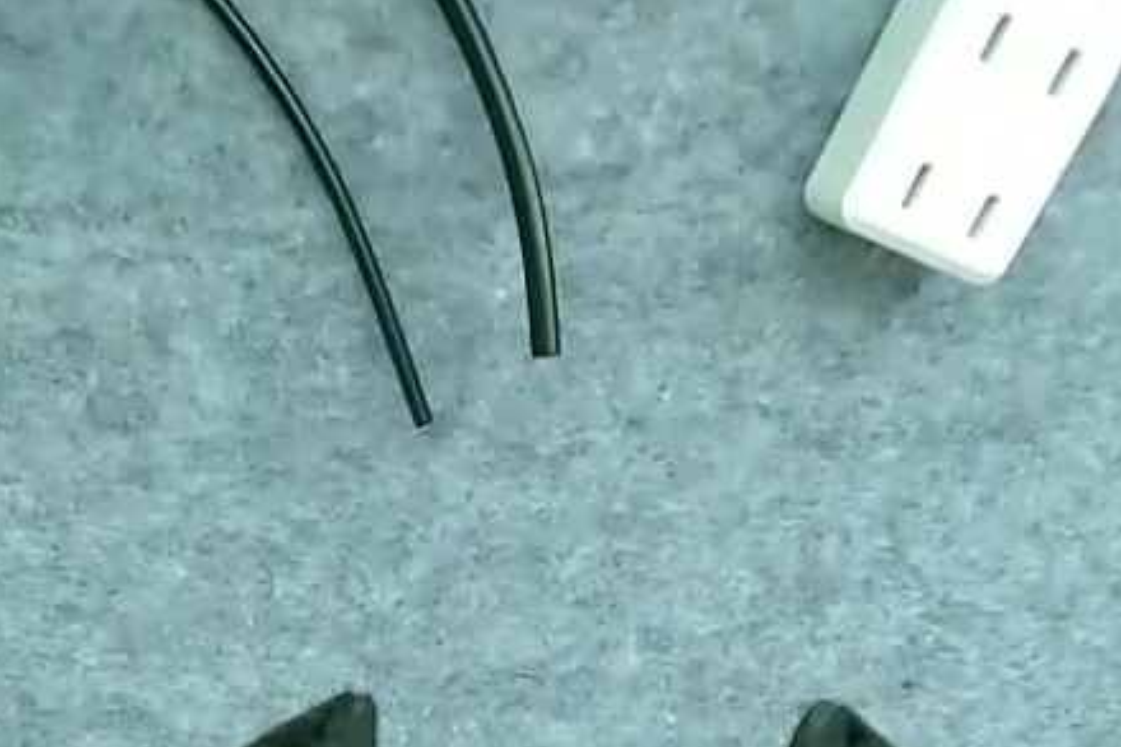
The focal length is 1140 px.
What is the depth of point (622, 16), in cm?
18.2
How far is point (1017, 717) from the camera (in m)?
0.23
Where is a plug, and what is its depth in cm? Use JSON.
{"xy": [997, 62], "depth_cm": 16.5}
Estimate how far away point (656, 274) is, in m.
0.20
